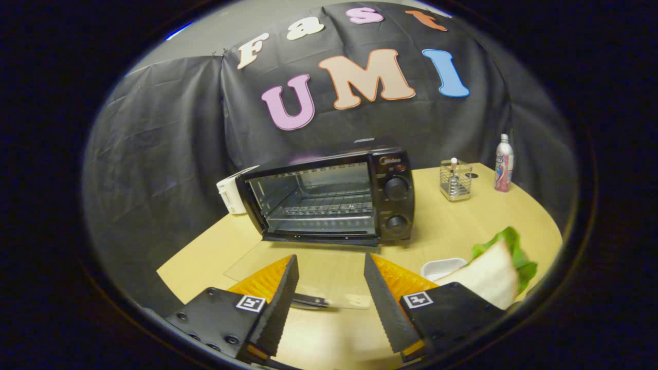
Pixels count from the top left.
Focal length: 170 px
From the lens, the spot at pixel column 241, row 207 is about 59.1 cm away.
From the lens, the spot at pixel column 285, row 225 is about 38.2 cm away.
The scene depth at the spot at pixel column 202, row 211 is 71.6 cm.
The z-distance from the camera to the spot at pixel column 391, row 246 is 30.1 cm.
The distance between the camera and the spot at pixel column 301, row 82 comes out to 63.3 cm.
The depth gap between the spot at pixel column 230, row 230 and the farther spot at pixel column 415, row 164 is 19.6 cm.
